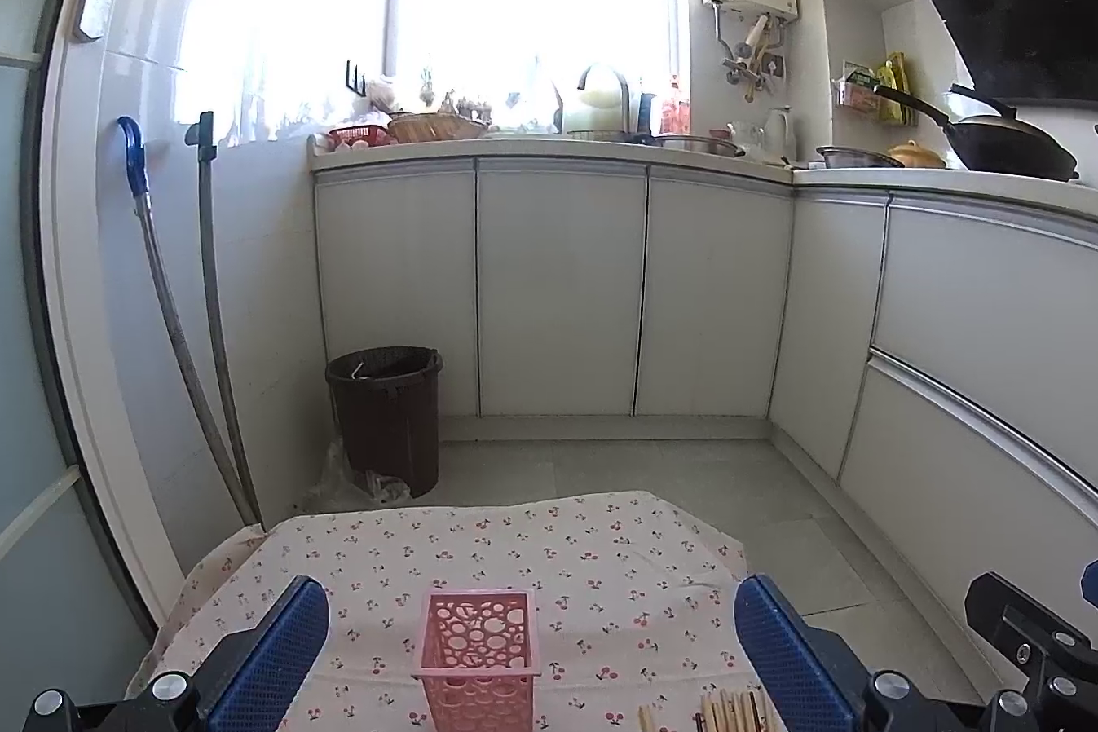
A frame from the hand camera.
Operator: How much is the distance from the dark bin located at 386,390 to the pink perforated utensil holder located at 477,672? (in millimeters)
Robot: Approximately 772 mm.
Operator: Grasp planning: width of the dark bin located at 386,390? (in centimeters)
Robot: About 22.0 cm.
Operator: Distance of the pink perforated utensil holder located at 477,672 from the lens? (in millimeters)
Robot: Estimated at 271 mm.
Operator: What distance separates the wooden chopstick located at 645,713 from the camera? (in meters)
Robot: 0.342 m, roughly.
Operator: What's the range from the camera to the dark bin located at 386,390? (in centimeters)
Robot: About 95.9 cm from the camera.
